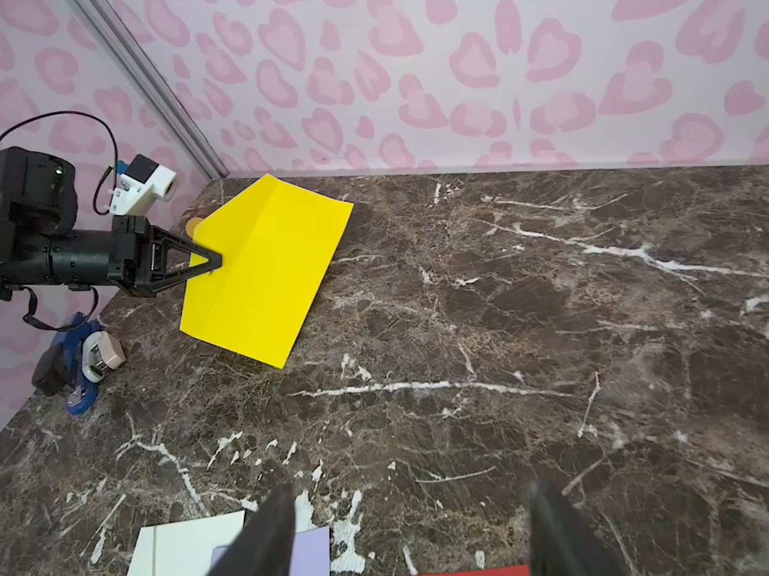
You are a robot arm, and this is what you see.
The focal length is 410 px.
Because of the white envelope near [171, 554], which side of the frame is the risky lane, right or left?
left
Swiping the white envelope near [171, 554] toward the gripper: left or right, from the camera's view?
right
